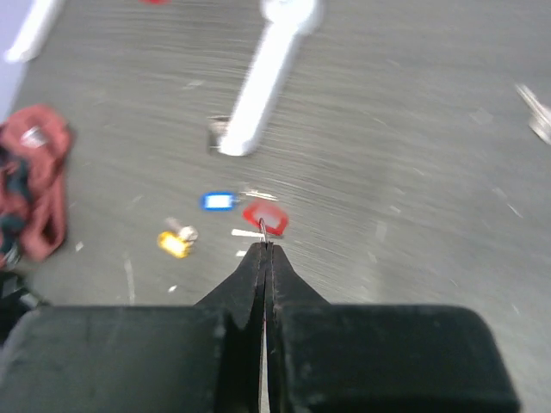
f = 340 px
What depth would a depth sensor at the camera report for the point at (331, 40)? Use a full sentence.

Seen from the camera, the point at (331, 40) lies at a depth of 37.6 centimetres.

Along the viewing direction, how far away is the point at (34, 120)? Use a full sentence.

The picture puts the point at (34, 120) at a depth of 56.1 centimetres.

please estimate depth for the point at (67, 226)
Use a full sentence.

Measured from the camera, the point at (67, 226) is 51.7 centimetres away.

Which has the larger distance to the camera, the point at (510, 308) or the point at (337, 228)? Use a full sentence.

From the camera's viewpoint, the farther of the point at (510, 308) and the point at (337, 228) is the point at (337, 228).

